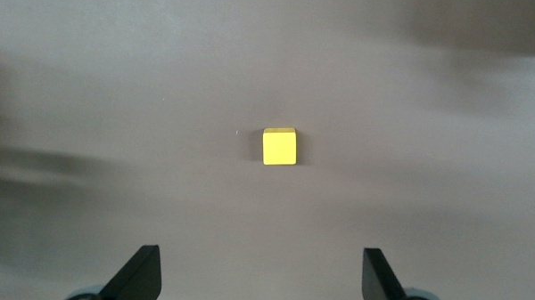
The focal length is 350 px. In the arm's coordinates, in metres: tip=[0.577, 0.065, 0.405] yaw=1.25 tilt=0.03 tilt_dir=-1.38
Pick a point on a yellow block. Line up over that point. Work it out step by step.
Yellow block: pixel (280, 141)
Going straight down, the gripper lands at: (283, 140)
Offset right in the picture ≈ -0.005 m
Offset up in the picture ≈ -0.001 m
Picture right, in the arm's axes = (cos(yaw), sin(yaw)) = (cos(1.25), sin(1.25)) = (0.315, 0.949)
Picture up, in the arm's axes = (-sin(yaw), cos(yaw)) = (-0.949, 0.315)
Move = offset right × picture right + offset up × picture up = -0.005 × (0.315, 0.949) + (-0.001) × (-0.949, 0.315) = (-0.001, -0.005) m
Goal = tip + move = (0.577, 0.065) + (-0.001, -0.005) = (0.576, 0.060) m
Length of the move = √((-0.001)² + (-0.005)²) = 0.005 m
Lined up before the move (within 0.02 m)? 0.005 < 0.02, so yes
